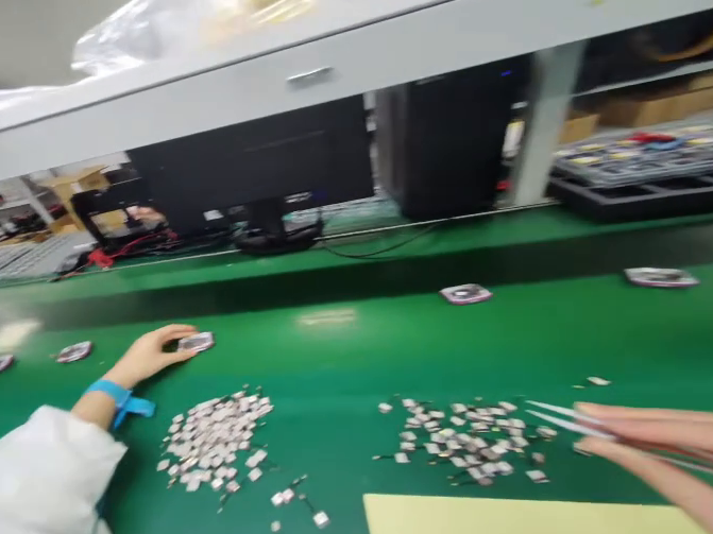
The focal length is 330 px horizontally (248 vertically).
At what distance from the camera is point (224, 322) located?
0.527 meters

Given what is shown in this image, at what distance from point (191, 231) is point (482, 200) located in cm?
59.4

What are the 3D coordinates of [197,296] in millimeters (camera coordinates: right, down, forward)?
(-290, 78, 570)

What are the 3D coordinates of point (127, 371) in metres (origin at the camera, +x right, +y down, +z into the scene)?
(-0.267, 0.172, 0.341)

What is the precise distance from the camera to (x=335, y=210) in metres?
0.807

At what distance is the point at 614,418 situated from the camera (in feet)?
0.773

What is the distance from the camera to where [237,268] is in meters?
0.617

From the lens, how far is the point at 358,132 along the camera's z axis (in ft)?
2.029

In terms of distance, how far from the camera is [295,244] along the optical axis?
69.8cm

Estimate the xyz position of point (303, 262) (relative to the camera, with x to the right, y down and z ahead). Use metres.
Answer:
(-0.098, -0.010, 0.628)

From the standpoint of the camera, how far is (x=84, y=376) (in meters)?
0.425

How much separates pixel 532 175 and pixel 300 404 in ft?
2.093

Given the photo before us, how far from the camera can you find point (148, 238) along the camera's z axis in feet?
2.228

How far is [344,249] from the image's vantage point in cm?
66.5
